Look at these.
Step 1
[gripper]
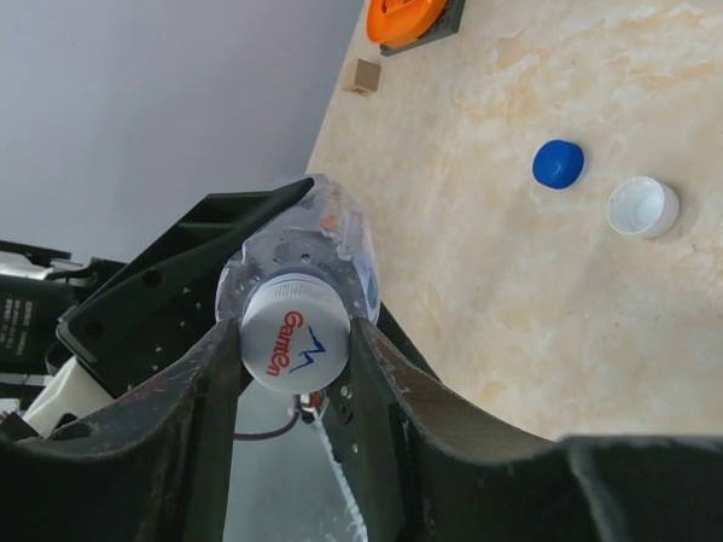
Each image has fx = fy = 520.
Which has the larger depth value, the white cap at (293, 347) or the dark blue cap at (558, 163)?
From the camera's viewpoint, the farther of the white cap at (293, 347) and the dark blue cap at (558, 163) is the dark blue cap.

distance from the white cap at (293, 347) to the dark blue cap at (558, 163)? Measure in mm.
Measured in 3D, the distance from the white cap at (293, 347) to the dark blue cap at (558, 163) is 252 mm.

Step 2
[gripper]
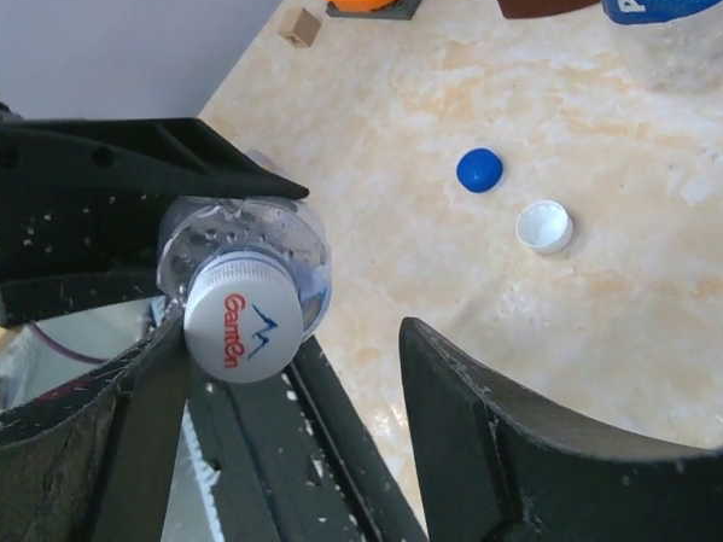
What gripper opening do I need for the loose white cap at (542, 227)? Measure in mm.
In reality, the loose white cap at (542, 227) is 33 mm wide.

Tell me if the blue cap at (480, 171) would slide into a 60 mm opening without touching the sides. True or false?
True.

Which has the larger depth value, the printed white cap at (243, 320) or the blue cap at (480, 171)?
Of the printed white cap at (243, 320) and the blue cap at (480, 171), the more distant from the viewpoint is the blue cap.

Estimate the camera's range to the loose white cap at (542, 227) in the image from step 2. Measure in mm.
In camera coordinates, the loose white cap at (542, 227) in the image from step 2 has a depth of 325 mm.

